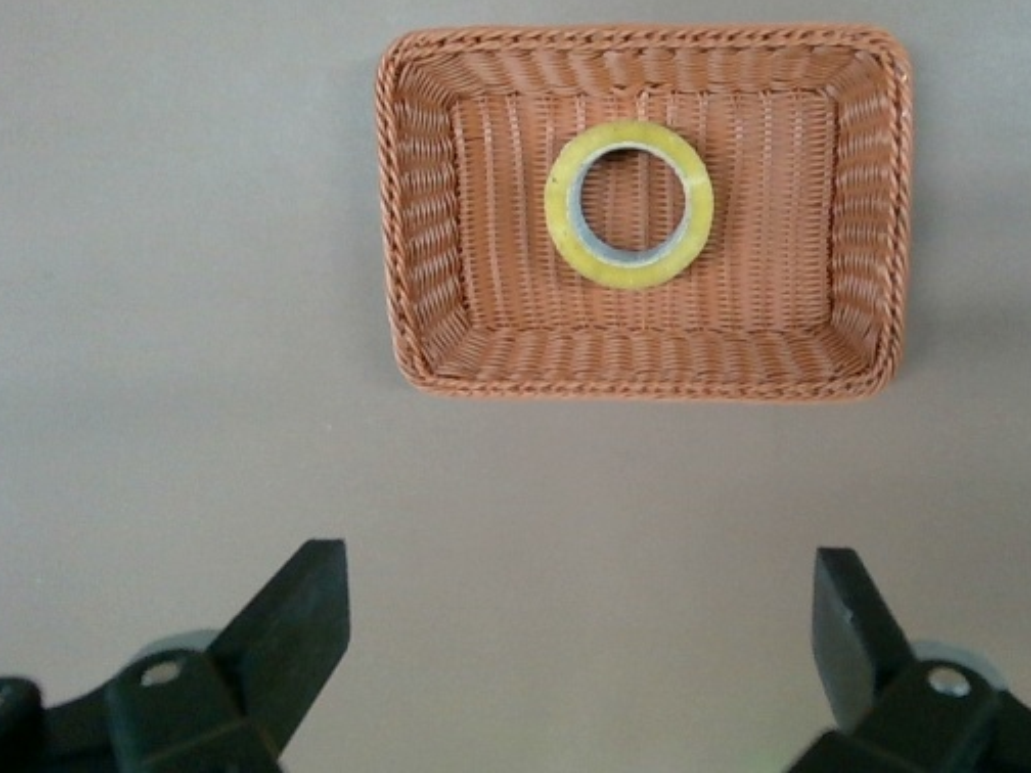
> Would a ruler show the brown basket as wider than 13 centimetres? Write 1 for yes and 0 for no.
1
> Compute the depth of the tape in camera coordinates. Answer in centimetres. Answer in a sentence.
The tape lies at roughly 53.8 centimetres from the camera.
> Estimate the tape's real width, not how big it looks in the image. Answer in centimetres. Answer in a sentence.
The width across the tape works out to 11.2 centimetres.
